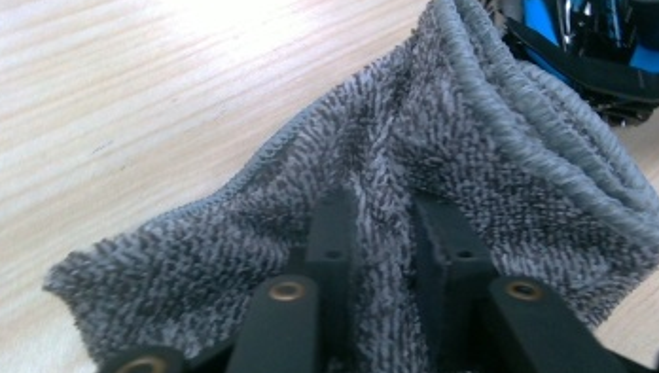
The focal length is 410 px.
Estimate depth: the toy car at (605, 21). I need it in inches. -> 5.2
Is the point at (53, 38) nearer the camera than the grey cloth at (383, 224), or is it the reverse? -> grey cloth at (383, 224)
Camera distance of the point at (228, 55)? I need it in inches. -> 6.1
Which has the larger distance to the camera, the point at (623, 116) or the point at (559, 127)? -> point at (623, 116)
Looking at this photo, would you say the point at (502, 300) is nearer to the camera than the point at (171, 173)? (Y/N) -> Y.
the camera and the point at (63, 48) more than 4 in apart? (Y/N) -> Y.
